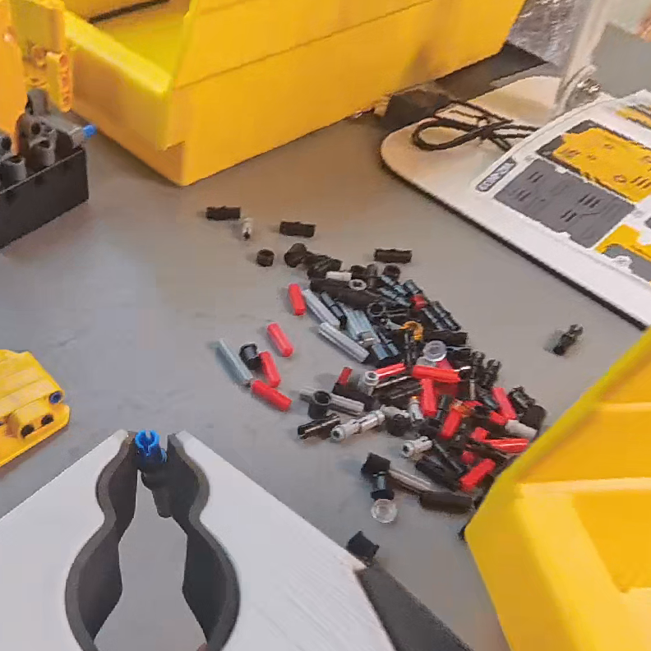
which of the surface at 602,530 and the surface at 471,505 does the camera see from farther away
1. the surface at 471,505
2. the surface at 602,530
1

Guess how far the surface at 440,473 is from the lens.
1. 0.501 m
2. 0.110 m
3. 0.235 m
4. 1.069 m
3

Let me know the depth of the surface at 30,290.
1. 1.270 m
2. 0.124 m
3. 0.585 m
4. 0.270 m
4

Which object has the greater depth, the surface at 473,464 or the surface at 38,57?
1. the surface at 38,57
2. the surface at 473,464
1

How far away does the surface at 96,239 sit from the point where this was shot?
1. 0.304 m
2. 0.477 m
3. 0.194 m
1

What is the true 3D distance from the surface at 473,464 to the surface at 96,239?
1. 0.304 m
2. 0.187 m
2

